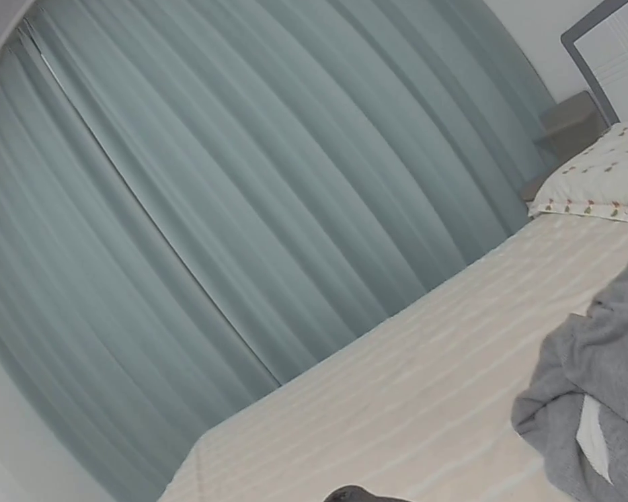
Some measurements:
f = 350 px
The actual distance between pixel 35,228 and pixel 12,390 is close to 1.140 m.
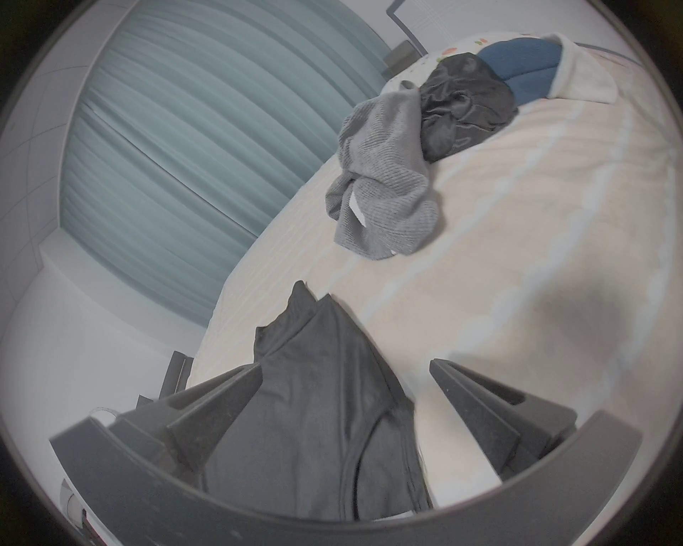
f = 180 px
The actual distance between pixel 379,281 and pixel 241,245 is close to 1.591 m.
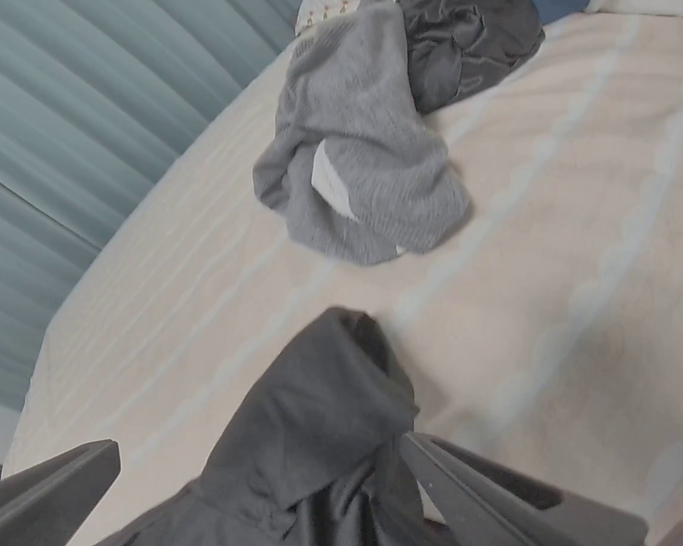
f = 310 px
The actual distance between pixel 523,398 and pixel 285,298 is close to 0.174 m.
